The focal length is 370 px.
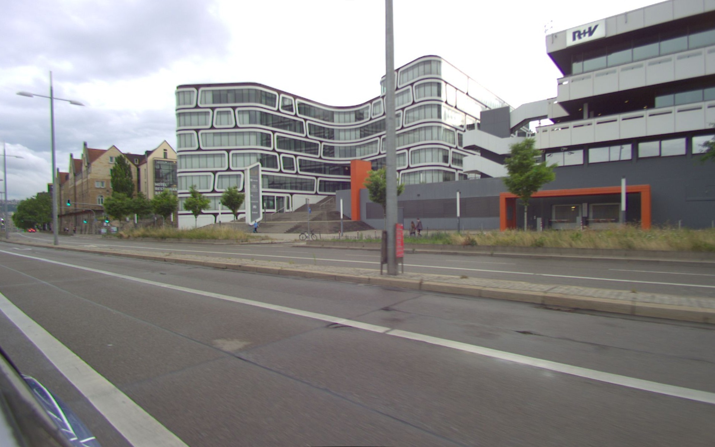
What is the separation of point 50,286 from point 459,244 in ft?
56.8

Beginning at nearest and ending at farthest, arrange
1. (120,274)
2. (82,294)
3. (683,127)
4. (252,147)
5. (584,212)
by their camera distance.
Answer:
1. (82,294)
2. (120,274)
3. (683,127)
4. (584,212)
5. (252,147)

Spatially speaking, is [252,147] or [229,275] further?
[252,147]

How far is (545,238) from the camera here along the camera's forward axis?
703 inches

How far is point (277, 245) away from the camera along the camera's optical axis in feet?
100

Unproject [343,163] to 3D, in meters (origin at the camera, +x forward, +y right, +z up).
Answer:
(77.36, -1.76, 11.91)

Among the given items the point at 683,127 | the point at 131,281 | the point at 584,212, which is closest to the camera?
the point at 131,281

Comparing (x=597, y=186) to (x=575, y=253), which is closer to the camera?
(x=575, y=253)

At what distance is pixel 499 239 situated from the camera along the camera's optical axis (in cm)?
1924

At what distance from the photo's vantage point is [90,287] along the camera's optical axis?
931 centimetres

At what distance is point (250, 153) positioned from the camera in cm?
6324

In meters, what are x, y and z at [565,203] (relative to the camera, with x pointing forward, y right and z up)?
(35.87, 20.57, 1.75)

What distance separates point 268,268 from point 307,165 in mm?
69546

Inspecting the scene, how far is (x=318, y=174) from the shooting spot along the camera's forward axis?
74.1 metres

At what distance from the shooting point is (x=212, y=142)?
6359 centimetres

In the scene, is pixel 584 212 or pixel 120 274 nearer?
pixel 120 274

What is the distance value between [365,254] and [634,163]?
2763cm

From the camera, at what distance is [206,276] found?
36.2ft

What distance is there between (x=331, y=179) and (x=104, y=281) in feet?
220

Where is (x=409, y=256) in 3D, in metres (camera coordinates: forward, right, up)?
(18.40, 2.82, -1.65)

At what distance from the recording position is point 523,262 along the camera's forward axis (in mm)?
14882

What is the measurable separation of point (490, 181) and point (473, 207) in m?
3.33

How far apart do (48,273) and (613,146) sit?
40282 mm
